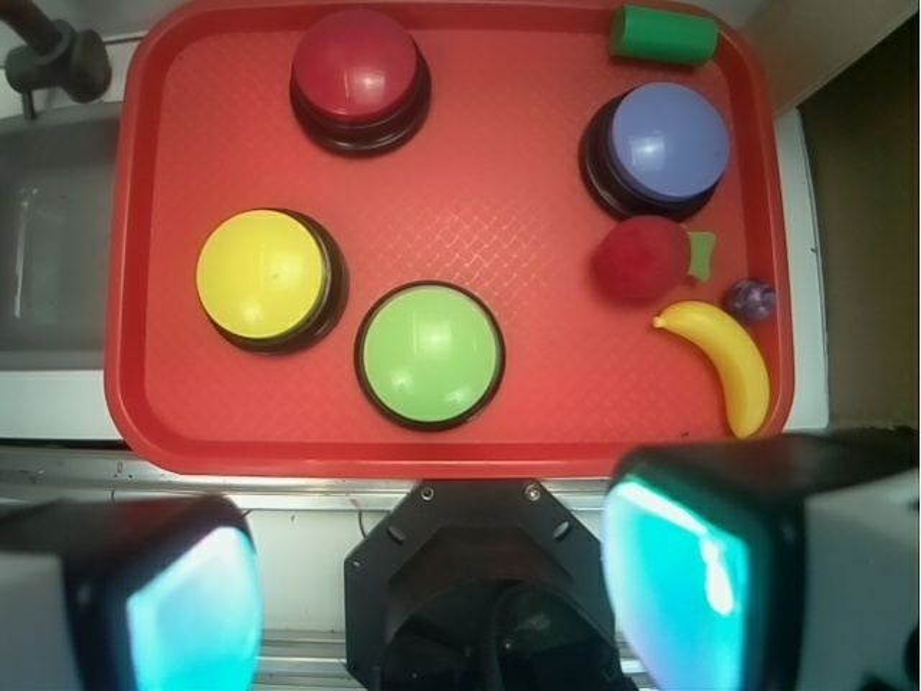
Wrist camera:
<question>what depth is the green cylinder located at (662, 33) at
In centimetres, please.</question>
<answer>27.7 cm.</answer>
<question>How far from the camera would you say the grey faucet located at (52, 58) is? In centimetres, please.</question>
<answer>25.9 cm.</answer>
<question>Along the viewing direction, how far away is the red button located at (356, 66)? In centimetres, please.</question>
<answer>25.6 cm.</answer>
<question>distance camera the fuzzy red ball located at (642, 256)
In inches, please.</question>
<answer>10.0 in.</answer>
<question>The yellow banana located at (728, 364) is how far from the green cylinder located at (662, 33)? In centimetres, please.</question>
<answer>20.7 cm.</answer>
